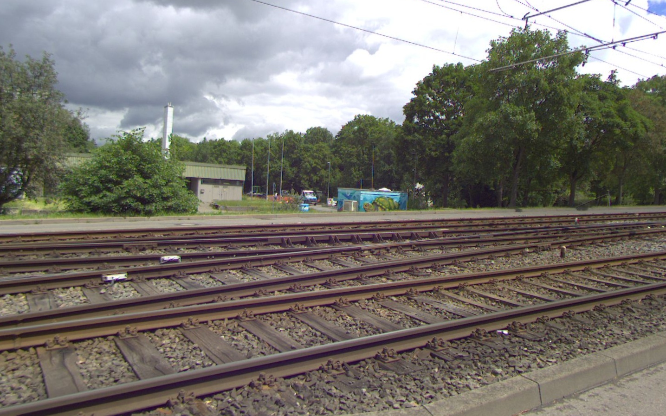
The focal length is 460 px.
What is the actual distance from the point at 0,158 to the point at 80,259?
642 inches

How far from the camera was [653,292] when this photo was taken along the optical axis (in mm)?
6651

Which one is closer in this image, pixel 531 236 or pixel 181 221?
pixel 531 236

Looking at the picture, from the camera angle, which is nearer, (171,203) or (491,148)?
(171,203)

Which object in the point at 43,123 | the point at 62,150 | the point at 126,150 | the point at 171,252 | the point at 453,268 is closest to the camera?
the point at 171,252

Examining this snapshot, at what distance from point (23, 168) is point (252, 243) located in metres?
15.6

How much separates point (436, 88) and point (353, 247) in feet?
116

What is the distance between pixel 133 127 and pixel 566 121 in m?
22.4

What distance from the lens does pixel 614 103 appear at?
29.7 meters

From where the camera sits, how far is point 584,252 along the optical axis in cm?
1005

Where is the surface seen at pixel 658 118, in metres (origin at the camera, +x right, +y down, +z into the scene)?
(24.15, -6.49, 35.32)

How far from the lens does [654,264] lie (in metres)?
9.43

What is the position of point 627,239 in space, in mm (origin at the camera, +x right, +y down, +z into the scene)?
(7692, 779, 12580)

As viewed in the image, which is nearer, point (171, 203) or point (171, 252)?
point (171, 252)

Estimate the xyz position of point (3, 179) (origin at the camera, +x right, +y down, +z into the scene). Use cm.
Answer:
(-1378, -111, 1821)

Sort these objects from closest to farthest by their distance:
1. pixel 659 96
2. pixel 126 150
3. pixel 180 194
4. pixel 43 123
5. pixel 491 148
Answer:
pixel 126 150 < pixel 180 194 < pixel 43 123 < pixel 491 148 < pixel 659 96

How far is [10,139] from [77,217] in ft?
22.0

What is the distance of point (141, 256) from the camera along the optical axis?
23.5ft

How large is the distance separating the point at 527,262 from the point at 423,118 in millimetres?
33935

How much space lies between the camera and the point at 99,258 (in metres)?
6.84

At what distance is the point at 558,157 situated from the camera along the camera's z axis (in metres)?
30.3

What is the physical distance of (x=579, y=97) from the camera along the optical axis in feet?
99.6

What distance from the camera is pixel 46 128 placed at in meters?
18.2
